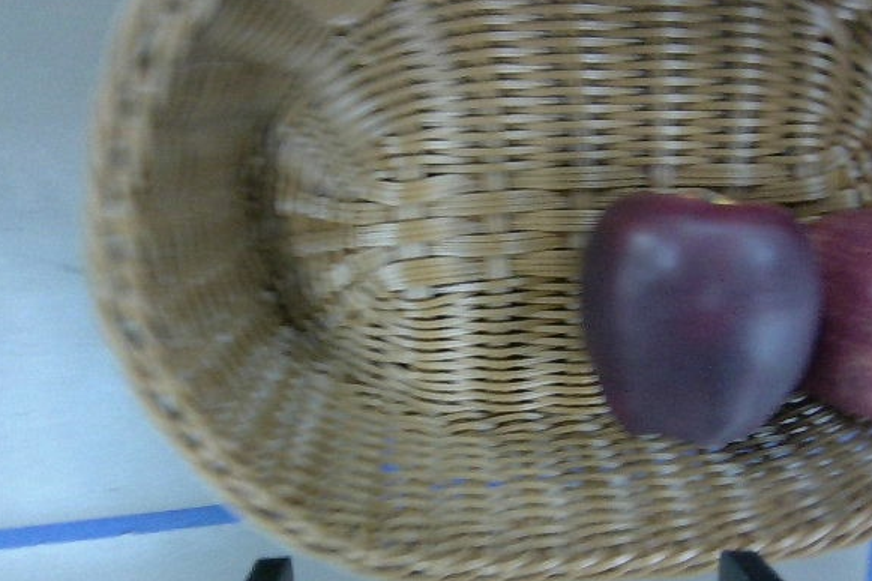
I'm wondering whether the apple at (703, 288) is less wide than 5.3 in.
yep
